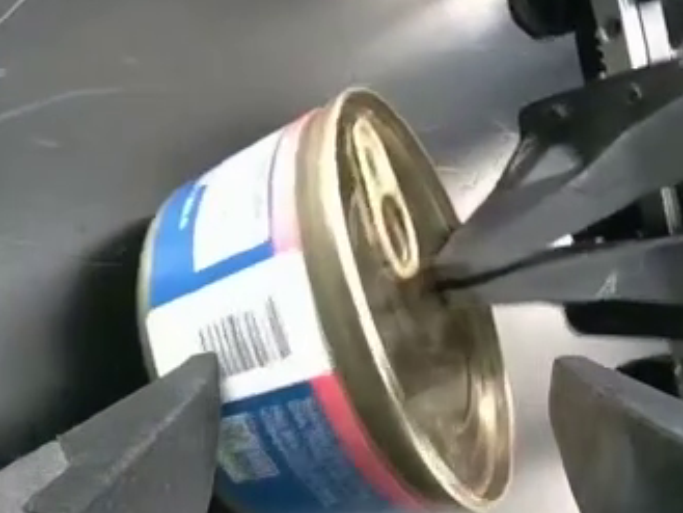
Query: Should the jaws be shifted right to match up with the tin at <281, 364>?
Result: no
